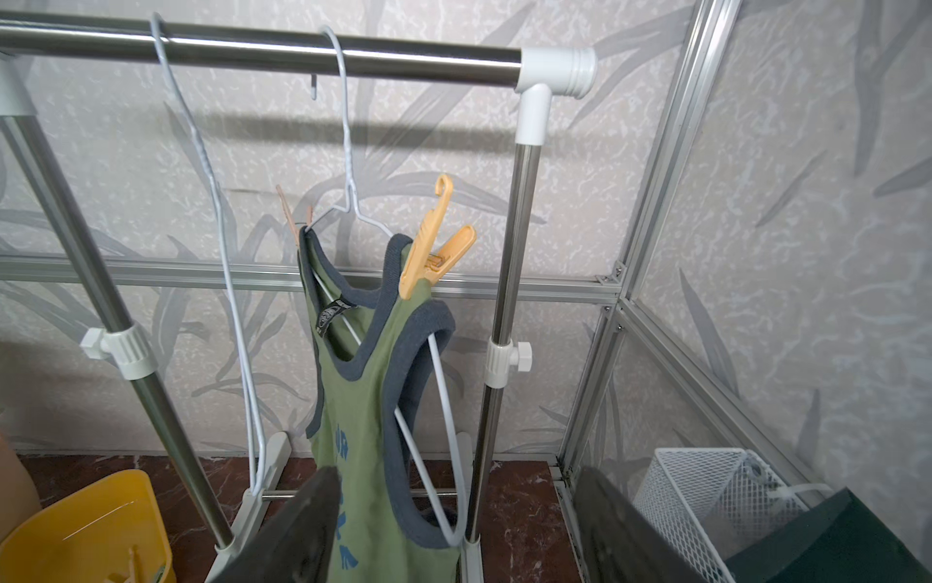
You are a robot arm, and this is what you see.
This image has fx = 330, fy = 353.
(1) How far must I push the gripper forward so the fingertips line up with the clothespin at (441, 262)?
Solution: 116mm
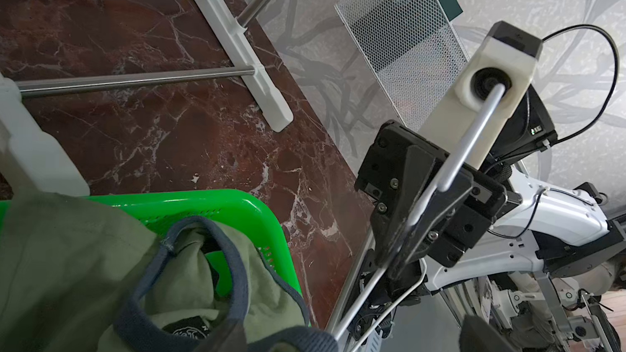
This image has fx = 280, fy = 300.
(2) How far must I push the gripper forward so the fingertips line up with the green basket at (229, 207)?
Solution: 213mm
